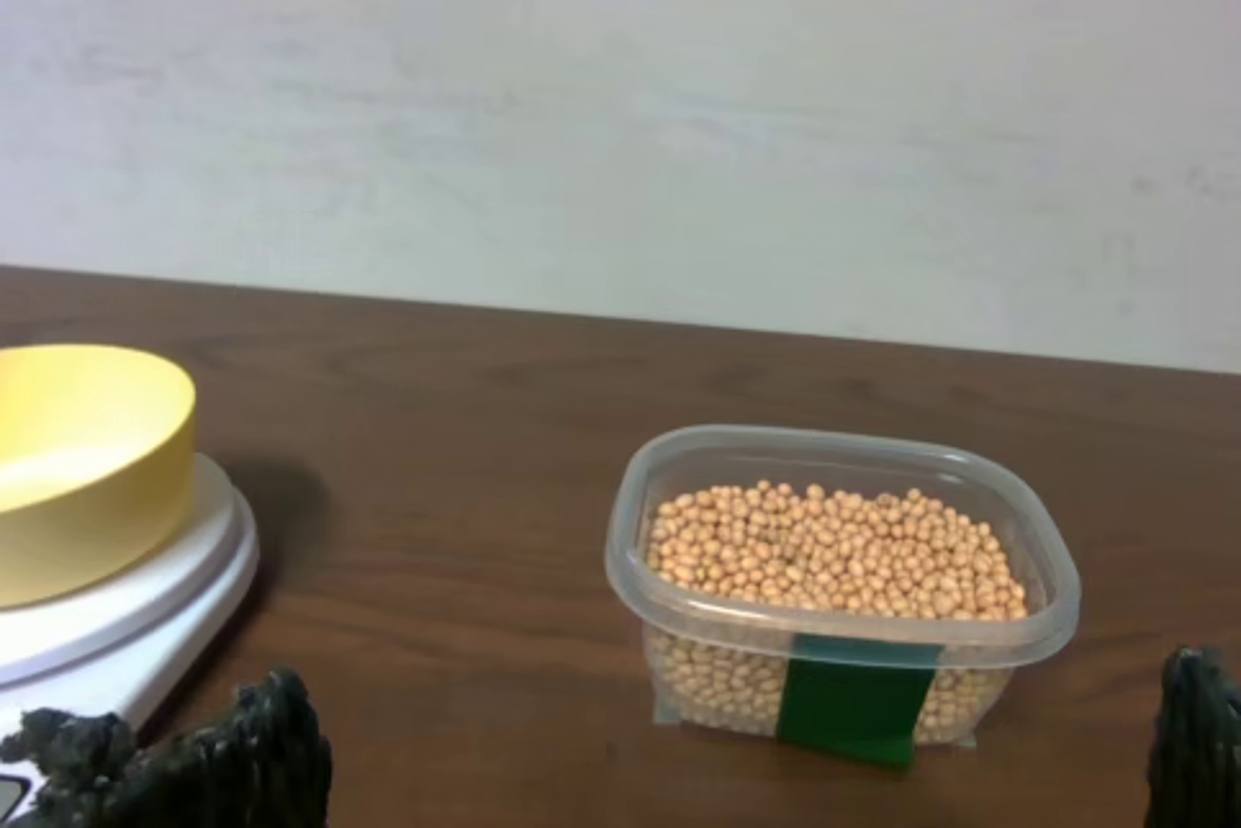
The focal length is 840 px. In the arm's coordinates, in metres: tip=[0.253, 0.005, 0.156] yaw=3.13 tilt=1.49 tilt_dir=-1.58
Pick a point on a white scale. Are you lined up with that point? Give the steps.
White scale: at (88, 654)
Going straight down, the gripper lands: below the image
Offset right in the image ~ -0.203 m
Offset up in the image ~ 0.139 m
Image right, in the arm's axes = (cos(yaw), sin(yaw)) = (cos(3.13), sin(3.13)) = (-1.000, 0.012)
Image up, in the arm's axes = (-sin(yaw), cos(yaw)) = (-0.012, -1.000)
Move = offset right * image right + offset up * image up = -0.203 * (-1.000, 0.012) + 0.139 * (-0.012, -1.000) = (0.201, -0.141) m
New position = tip + move = (0.253, 0.005) + (0.201, -0.141) = (0.454, -0.136) m
Distance to move = sqrt(0.201**2 + (-0.141)**2) = 0.246 m
Lined up (within 0.02 m)? 0.246 >= 0.02, so no
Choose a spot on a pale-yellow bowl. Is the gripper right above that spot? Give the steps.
Pale-yellow bowl: at (47, 425)
Going straight down, the gripper lands: below the image
Offset right in the image ~ -0.262 m
Offset up in the image ~ 0.221 m
Image right, in the arm's axes = (cos(yaw), sin(yaw)) = (cos(3.13), sin(3.13)) = (-1.000, 0.012)
Image up, in the arm's axes = (-sin(yaw), cos(yaw)) = (-0.012, -1.000)
Move = offset right * image right + offset up * image up = -0.262 * (-1.000, 0.012) + 0.221 * (-0.012, -1.000) = (0.259, -0.224) m
New position = tip + move = (0.253, 0.005) + (0.259, -0.224) = (0.512, -0.219) m
Distance to move = sqrt(0.259**2 + (-0.224)**2) = 0.342 m
Lined up (within 0.02 m)? 0.342 >= 0.02, so no
